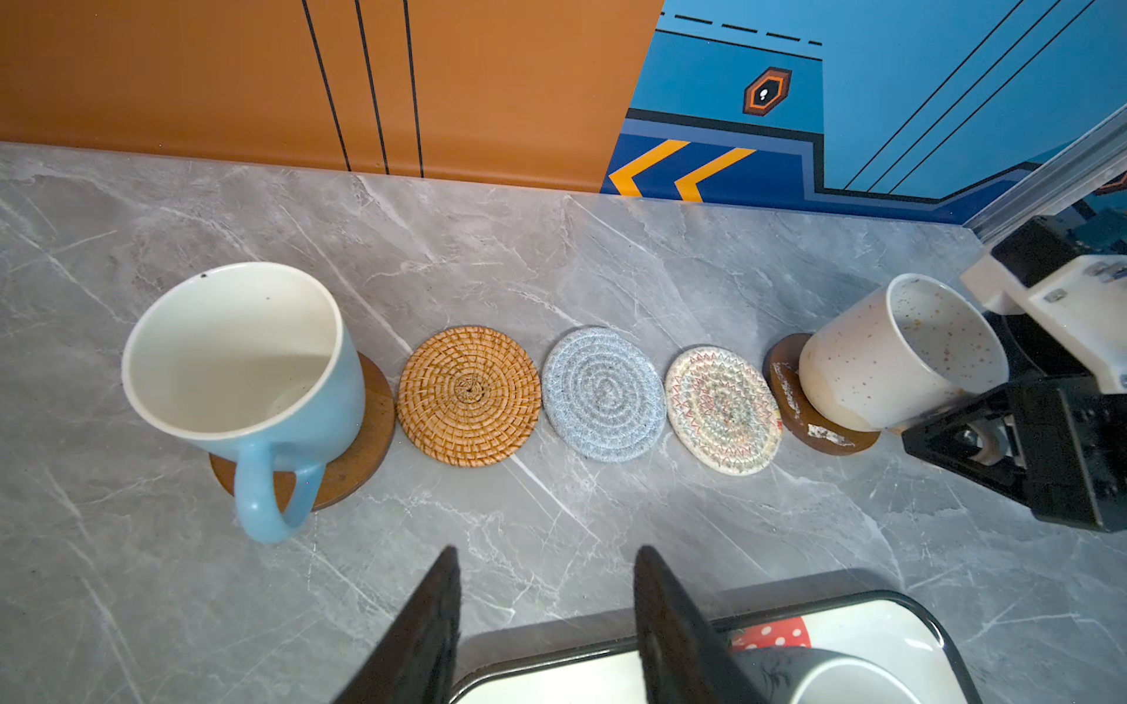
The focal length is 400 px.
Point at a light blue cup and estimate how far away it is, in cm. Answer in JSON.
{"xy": [283, 414], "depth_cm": 16.6}
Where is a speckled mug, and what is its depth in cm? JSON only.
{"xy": [945, 343], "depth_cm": 30.4}
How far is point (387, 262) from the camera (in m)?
0.347
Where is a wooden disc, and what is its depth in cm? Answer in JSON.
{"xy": [350, 470], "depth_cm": 25.5}
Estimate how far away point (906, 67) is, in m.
0.388
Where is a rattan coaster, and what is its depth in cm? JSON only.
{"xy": [467, 382], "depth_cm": 30.3}
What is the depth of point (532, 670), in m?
0.221
